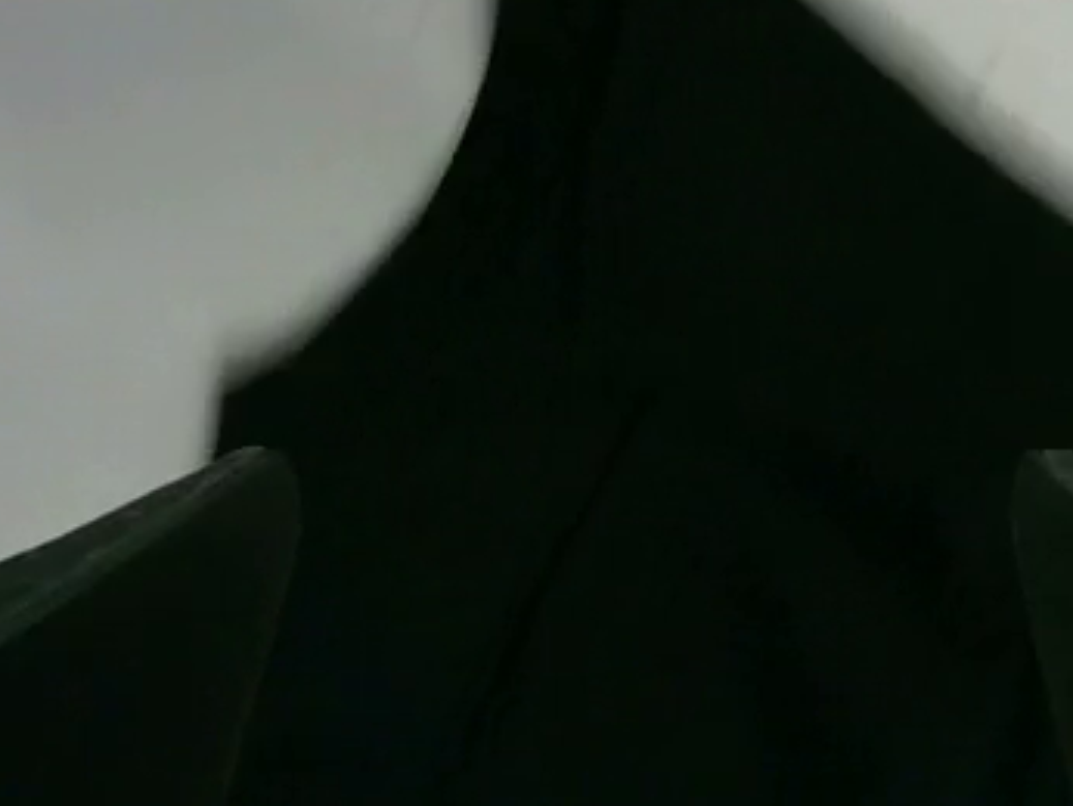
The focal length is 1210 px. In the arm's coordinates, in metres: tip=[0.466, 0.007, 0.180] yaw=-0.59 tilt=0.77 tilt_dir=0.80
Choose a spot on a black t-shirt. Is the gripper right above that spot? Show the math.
Black t-shirt: pixel (649, 757)
Where the gripper would land: (556, 314)
Gap right in the picture ≈ 0.022 m
Gap up in the picture ≈ -0.123 m
Picture right, in the arm's axes = (cos(yaw), sin(yaw)) = (cos(-0.59), sin(-0.59)) = (0.831, -0.556)
Picture up, in the arm's axes = (-sin(yaw), cos(yaw)) = (0.556, 0.831)
Move = gap right * picture right + gap up * picture up = 0.022 * (0.831, -0.556) + (-0.123) * (0.556, 0.831) = (-0.050, -0.114) m
New position = tip + move = (0.466, 0.007) + (-0.050, -0.114) = (0.416, -0.107) m
Distance to move = sqrt((-0.050)^2 + (-0.114)^2) = 0.124 m
Lined up (within 0.02 m)? 0.124 >= 0.02, so no
